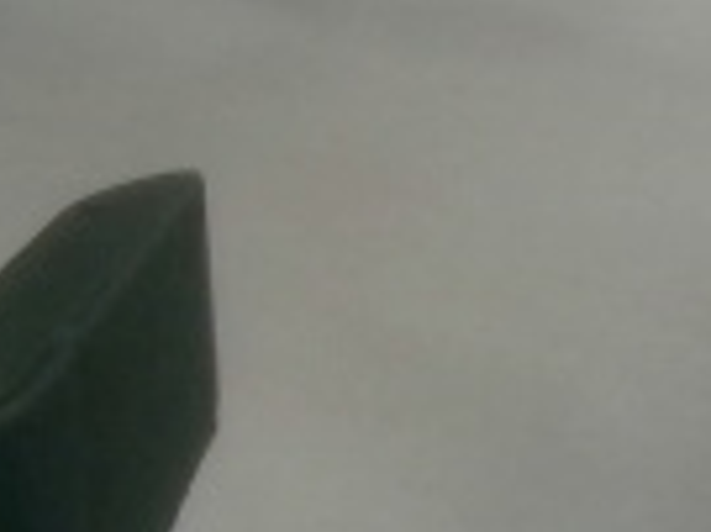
Question: Point (129, 450) is how far from the camera?
Answer: The depth is 8.3 centimetres.

Question: Is point (445, 102) more distant from the camera than 40 centimetres?
Answer: No.

Question: Point (529, 113) is how far from the camera?
Answer: Around 22.9 centimetres.

Question: Estimate, in the real 3D scene, the distance from point (581, 339) to point (624, 450).
Answer: About 2.2 centimetres.

Question: Would you say point (587, 202) or point (113, 297) is farther from the camera?
Answer: Point (587, 202) is the farther one.

Question: what is distance between point (529, 113) and point (445, 102)
Answer: About 1.8 centimetres.

